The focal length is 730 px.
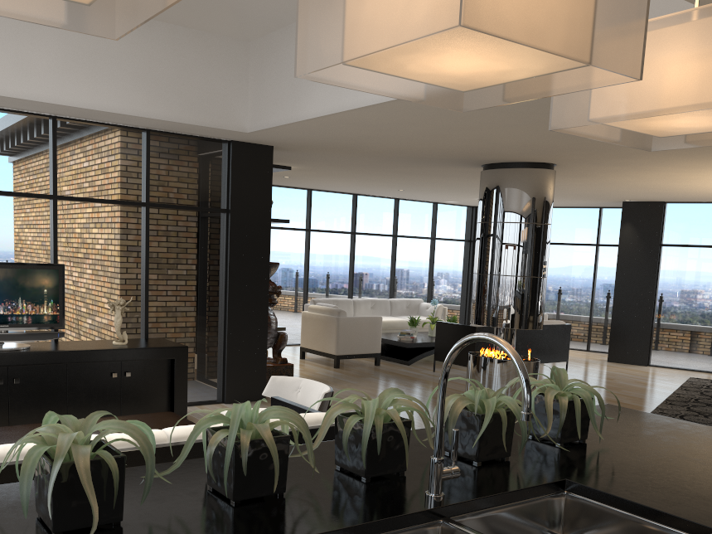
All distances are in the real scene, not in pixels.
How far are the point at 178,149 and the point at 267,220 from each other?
116 cm

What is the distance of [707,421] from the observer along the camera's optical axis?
7.89m

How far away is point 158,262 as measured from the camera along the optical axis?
7.30m

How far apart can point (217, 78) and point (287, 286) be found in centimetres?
624

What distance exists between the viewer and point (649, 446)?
7.70 feet

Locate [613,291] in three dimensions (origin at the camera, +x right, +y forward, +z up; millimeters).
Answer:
(4848, 13881, -471)

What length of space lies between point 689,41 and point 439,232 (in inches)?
510

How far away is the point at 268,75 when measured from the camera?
22.3 feet

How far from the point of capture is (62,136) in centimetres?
674

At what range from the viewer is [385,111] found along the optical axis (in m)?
5.78

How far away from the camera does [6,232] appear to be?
6.47 meters

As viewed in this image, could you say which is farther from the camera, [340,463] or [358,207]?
[358,207]

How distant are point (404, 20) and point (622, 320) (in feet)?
39.5

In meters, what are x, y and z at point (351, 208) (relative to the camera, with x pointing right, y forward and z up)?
(-0.08, 13.57, 1.05)

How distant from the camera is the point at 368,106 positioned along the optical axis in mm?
5623

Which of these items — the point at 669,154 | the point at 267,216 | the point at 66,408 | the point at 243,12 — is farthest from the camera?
the point at 267,216

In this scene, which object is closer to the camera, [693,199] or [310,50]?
[310,50]

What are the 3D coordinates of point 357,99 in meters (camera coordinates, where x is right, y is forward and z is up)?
(0.01, 5.70, 1.25)

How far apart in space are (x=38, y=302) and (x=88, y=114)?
5.50 feet

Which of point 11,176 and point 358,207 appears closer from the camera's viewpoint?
point 11,176

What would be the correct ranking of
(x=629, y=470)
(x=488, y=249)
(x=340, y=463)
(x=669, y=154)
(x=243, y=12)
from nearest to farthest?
(x=340, y=463) < (x=629, y=470) < (x=243, y=12) < (x=669, y=154) < (x=488, y=249)

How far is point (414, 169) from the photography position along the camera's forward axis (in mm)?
9441

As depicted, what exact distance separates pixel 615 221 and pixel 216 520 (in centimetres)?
1349
